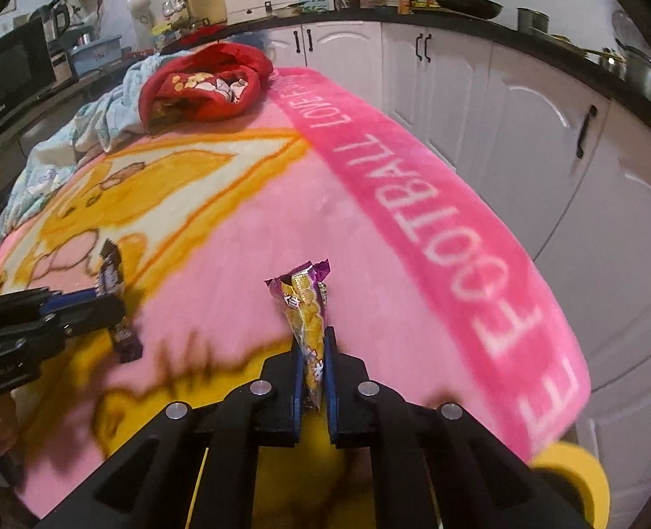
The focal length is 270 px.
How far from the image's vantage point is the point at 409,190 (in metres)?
0.202

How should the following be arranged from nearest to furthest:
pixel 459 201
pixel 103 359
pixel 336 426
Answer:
pixel 336 426, pixel 103 359, pixel 459 201

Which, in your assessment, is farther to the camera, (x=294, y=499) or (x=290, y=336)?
(x=290, y=336)

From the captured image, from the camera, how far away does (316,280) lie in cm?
11.5

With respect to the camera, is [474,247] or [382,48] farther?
[382,48]

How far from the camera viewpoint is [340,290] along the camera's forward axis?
0.150m

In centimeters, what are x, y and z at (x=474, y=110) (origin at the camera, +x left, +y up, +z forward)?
(-47.9, 48.9, 66.2)

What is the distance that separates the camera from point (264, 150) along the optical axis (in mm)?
257

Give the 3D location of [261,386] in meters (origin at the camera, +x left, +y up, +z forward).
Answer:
(0.020, -0.038, 0.077)

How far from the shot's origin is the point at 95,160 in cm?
35.1

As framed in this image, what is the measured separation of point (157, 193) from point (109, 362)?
176mm

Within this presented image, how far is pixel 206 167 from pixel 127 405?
0.760 feet

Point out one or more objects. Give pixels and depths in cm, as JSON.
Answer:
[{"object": "blanket", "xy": [236, 225], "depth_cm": 18.9}, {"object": "yellow wrapper", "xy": [307, 313], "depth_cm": 10.6}]

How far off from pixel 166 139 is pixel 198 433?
1.335 feet

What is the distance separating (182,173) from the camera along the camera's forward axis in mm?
248

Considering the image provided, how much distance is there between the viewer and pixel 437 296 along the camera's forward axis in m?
0.143

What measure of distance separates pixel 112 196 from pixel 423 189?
341 millimetres

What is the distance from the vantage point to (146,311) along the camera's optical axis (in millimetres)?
147
